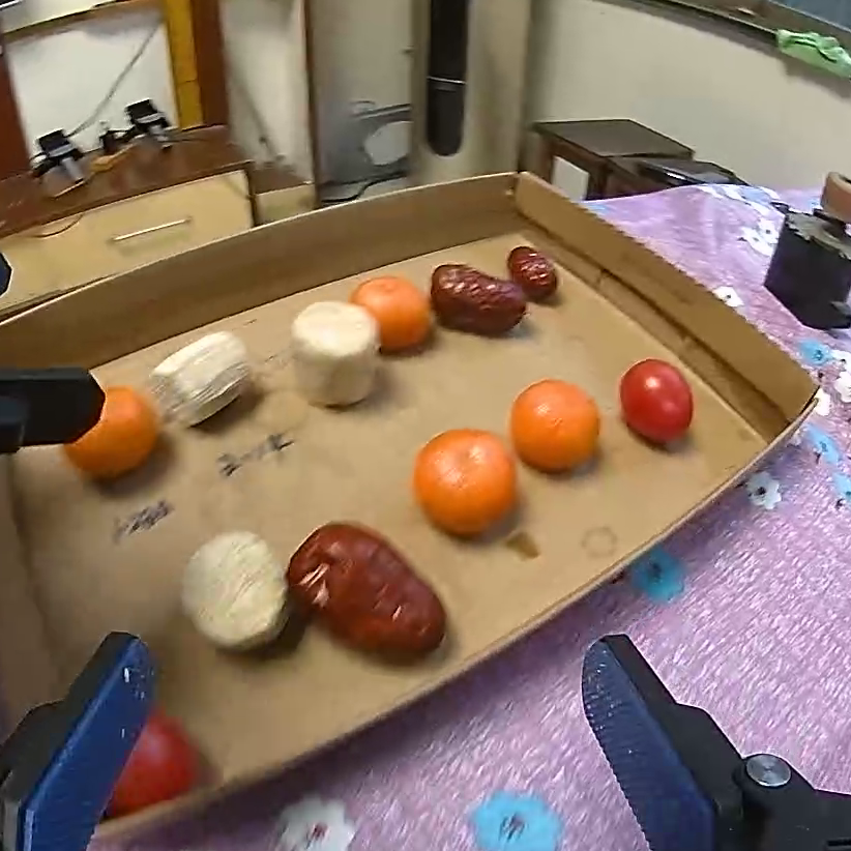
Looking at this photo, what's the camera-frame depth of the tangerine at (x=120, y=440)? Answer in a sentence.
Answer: That's 0.207 meters.
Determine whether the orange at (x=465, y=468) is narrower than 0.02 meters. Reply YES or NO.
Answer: NO
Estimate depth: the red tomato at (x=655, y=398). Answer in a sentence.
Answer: I'd say 0.226 meters.
